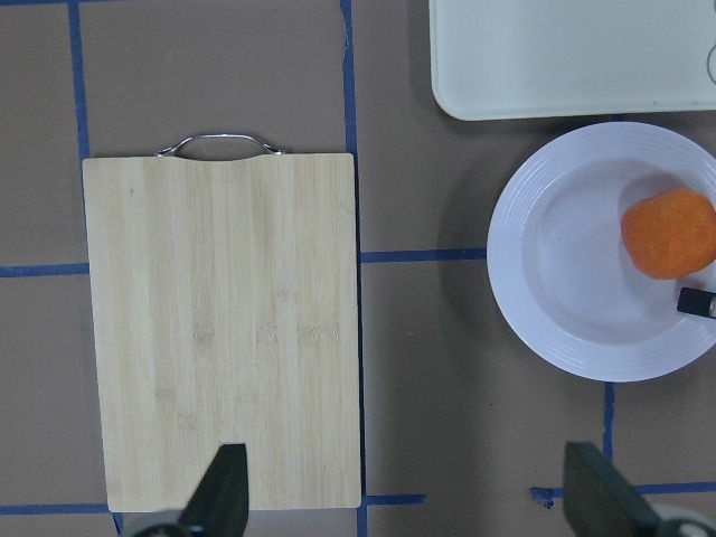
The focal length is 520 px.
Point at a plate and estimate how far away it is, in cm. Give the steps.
Location: (573, 295)
Edge pixels: (601, 123), (601, 379)
Apparent size = 379 - 123 = 256 px
Real size: about 22.5 cm
Distance = focal length * real size / apparent size = 520 * 22.5 / 256 = 45.7 cm
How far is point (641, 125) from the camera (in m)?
0.437
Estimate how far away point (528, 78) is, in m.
0.460
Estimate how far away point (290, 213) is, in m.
0.460
